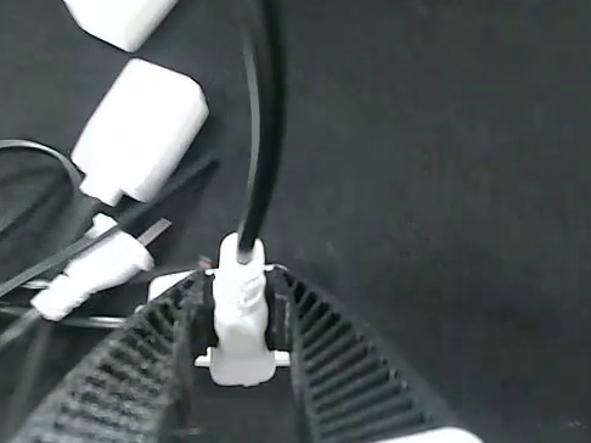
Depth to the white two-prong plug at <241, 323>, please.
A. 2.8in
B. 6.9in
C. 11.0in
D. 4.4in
D
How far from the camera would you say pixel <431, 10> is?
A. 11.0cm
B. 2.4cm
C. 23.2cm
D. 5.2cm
C
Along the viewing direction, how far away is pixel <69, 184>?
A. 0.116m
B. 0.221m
B
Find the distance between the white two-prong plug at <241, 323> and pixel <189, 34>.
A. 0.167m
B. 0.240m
A
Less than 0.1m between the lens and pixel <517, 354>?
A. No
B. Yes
A
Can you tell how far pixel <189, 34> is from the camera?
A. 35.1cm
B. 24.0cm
B
